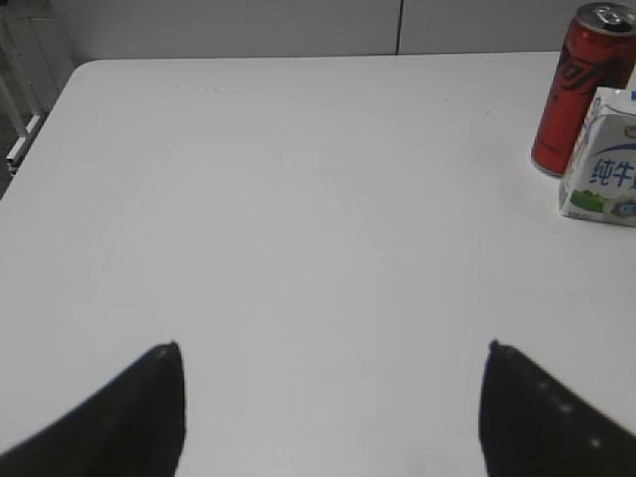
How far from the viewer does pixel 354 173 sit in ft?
1.765

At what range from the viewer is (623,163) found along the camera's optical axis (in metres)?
0.438

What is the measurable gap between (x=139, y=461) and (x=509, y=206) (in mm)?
453

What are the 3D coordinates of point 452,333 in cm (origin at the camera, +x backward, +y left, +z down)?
(-40.4, -9.5, 6.8)

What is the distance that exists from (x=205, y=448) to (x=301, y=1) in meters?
0.510

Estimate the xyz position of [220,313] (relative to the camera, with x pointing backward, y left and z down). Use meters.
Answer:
(-0.421, 0.072, 0.056)

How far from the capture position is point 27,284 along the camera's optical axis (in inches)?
17.60

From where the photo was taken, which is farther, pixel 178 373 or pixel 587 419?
pixel 178 373

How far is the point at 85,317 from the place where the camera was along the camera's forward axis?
42.1 centimetres

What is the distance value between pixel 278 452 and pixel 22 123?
5.572 ft

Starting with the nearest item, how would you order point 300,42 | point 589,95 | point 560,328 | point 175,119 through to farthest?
point 560,328
point 589,95
point 175,119
point 300,42

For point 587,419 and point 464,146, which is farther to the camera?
point 464,146

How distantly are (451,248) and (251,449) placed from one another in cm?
22.5

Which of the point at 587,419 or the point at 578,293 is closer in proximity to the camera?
the point at 587,419

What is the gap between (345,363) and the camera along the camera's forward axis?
0.387 metres

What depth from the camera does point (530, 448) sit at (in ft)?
0.313

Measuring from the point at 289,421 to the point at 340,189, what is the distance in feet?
0.759

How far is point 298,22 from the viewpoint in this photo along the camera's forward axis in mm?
674

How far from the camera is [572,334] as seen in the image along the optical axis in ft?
1.316

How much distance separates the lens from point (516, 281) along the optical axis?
0.437m

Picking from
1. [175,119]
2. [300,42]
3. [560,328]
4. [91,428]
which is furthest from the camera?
[300,42]

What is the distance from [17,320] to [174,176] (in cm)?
18.9

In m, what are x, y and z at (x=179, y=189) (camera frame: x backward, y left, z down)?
(-0.527, 0.129, -0.046)
